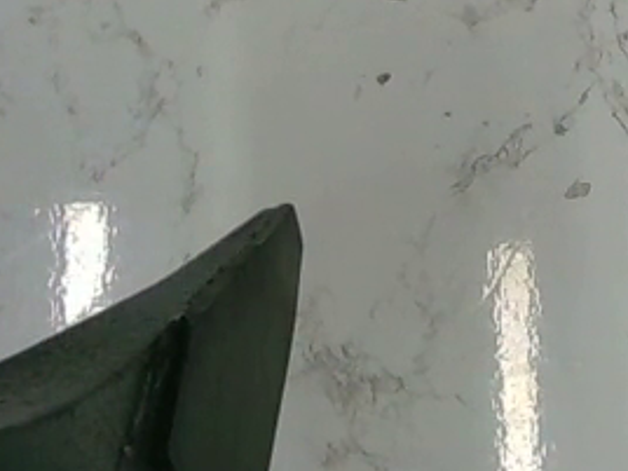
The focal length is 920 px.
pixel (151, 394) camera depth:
0.089 meters
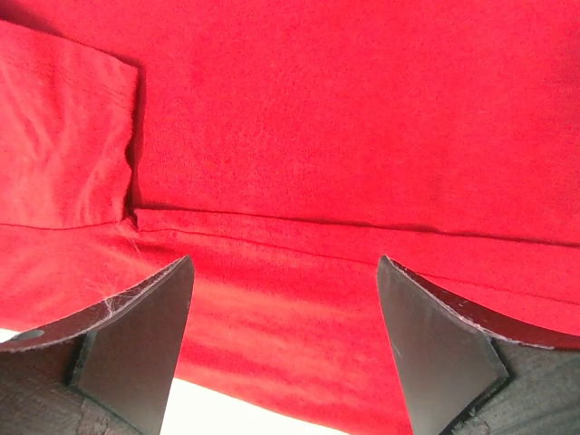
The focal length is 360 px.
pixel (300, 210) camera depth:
0.218 meters
